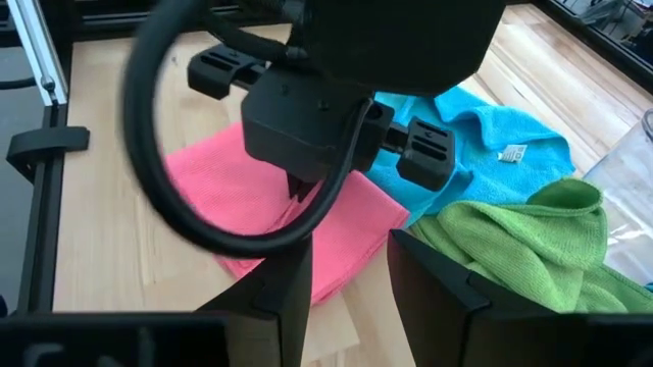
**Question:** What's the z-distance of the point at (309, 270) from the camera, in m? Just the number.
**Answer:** 0.088

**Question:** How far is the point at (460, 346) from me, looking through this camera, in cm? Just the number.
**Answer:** 6.2

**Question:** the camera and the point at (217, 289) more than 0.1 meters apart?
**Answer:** Yes.

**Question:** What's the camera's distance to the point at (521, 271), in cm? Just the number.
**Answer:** 23.0

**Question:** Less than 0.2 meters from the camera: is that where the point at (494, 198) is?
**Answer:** No.

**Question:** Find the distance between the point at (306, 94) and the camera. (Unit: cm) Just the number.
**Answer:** 15.5

